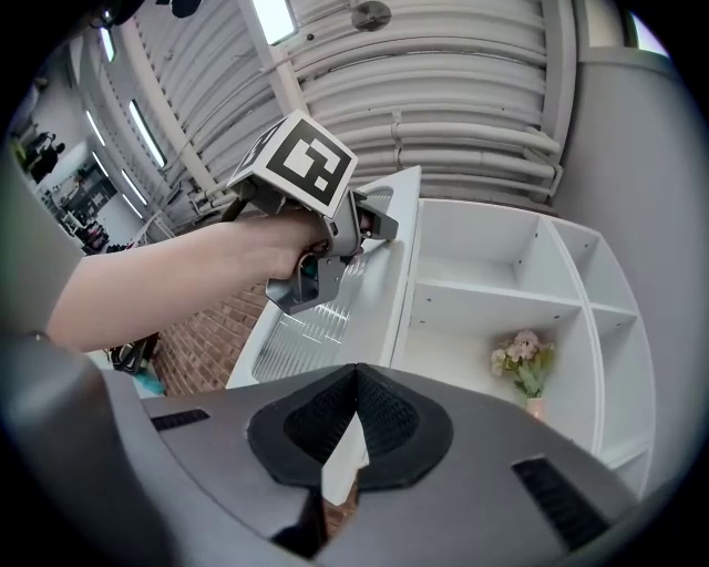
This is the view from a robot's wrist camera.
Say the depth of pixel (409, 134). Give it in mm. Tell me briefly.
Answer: Estimated at 735mm.
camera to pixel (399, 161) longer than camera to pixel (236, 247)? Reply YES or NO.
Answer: YES.
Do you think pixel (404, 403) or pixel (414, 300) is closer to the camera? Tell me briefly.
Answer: It's pixel (404, 403).
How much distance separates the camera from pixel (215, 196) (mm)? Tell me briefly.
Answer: Depth: 1686mm.
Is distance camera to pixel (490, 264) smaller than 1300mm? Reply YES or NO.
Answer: YES.
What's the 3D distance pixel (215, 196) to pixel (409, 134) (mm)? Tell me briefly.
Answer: Approximately 2394mm.
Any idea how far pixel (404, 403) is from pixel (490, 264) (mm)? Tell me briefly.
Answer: Approximately 717mm.
